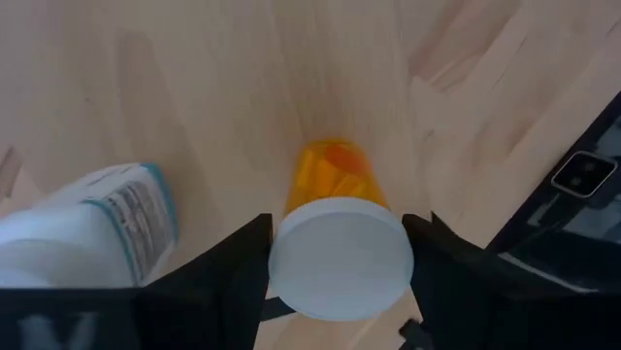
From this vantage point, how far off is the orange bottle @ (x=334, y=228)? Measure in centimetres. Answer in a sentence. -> The estimated depth of the orange bottle @ (x=334, y=228) from the camera is 9 centimetres.
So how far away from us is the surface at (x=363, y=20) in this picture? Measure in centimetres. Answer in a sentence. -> The range from the camera to the surface at (x=363, y=20) is 15 centimetres.
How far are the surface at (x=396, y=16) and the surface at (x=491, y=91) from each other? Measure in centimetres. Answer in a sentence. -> The Euclidean distance from the surface at (x=396, y=16) to the surface at (x=491, y=91) measures 22 centimetres.
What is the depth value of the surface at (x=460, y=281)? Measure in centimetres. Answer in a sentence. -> The camera sees the surface at (x=460, y=281) at a depth of 7 centimetres.
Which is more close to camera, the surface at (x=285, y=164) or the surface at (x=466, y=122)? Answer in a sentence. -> When the surface at (x=285, y=164) and the surface at (x=466, y=122) are compared by distance to the camera, the closer is the surface at (x=285, y=164).
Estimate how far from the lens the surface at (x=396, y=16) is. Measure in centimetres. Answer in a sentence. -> The surface at (x=396, y=16) appears at a camera distance of 15 centimetres.
